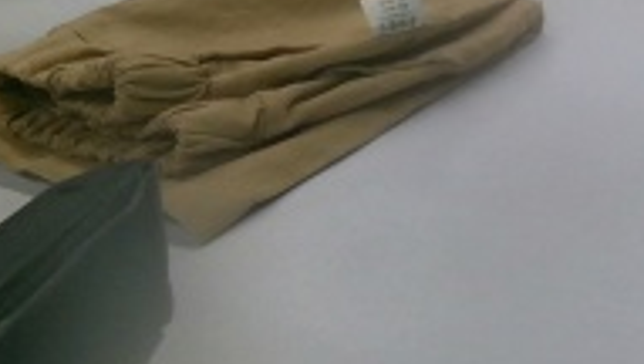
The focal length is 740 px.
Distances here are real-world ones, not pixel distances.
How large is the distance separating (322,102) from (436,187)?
5.9 cm

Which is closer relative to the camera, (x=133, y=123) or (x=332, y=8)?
(x=133, y=123)

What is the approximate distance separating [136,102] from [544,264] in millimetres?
147

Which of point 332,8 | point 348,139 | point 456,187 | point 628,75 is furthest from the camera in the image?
point 332,8

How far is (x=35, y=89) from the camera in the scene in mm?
293

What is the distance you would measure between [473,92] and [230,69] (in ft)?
0.338

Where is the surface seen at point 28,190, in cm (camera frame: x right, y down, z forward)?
(-10.0, 0.2, 27.8)

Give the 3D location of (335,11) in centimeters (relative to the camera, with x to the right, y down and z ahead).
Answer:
(0.7, -7.8, 33.7)

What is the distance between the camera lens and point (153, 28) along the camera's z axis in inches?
12.77

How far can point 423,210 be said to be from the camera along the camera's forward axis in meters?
0.249

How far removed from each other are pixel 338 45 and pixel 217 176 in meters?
0.076

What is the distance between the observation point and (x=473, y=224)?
9.43 inches

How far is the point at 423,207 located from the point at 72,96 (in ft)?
0.423

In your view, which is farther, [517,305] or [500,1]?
[500,1]

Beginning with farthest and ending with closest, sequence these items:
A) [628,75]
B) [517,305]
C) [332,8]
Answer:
[332,8]
[628,75]
[517,305]

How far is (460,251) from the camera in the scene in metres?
0.230

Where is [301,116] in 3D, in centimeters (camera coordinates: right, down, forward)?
(-0.6, -2.5, 28.2)

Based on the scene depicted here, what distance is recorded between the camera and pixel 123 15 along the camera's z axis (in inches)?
12.96

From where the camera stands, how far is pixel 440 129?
0.289 m

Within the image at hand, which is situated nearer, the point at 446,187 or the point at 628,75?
the point at 446,187

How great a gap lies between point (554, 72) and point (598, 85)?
2.2cm

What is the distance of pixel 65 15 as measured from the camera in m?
0.413

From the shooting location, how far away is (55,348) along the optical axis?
72mm
